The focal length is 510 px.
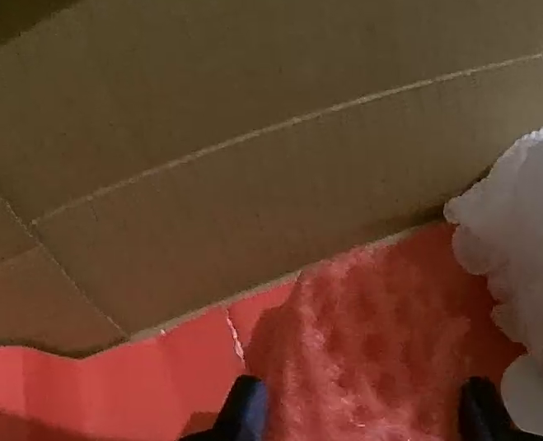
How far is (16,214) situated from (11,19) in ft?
0.185

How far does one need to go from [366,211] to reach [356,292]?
6.1 centimetres

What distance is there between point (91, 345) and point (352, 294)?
11.3 cm

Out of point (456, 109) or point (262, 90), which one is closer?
point (262, 90)

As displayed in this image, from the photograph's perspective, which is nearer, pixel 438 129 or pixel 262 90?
pixel 262 90

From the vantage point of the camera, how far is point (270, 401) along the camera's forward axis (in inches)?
4.18

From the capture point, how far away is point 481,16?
0.410 ft

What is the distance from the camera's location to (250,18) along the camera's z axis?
0.112 meters

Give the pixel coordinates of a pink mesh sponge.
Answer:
(366, 429)

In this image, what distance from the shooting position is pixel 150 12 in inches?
4.08

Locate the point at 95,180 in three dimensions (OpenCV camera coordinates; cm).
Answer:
(-4.8, -1.1, 13.2)

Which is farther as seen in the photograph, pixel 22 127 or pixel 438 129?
pixel 438 129

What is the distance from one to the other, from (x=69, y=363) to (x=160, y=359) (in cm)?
3.7

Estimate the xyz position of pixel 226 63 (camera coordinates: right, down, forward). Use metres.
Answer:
(-0.012, -0.038, 0.119)

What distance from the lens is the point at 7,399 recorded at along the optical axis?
0.497ft

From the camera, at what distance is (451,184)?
0.177m

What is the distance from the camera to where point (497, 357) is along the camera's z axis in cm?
15.3

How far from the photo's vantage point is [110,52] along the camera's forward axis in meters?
0.108
